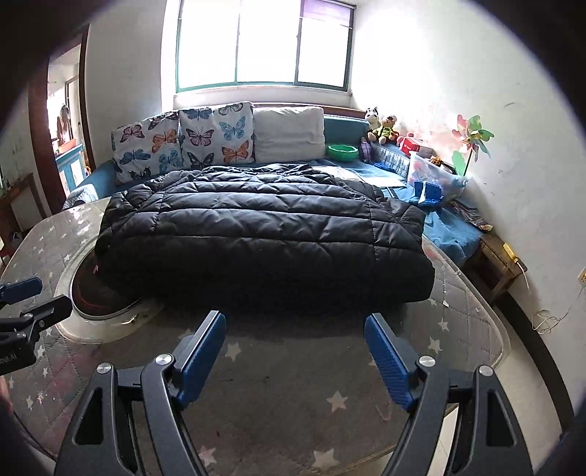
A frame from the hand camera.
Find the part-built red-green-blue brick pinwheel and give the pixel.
not in view
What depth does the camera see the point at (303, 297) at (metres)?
0.235 metres
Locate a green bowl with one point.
(342, 152)
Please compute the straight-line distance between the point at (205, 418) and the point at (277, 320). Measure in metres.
0.139 metres
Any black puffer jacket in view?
yes
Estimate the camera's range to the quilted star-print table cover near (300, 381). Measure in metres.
0.200 metres
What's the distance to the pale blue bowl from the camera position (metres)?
no pale blue bowl in view
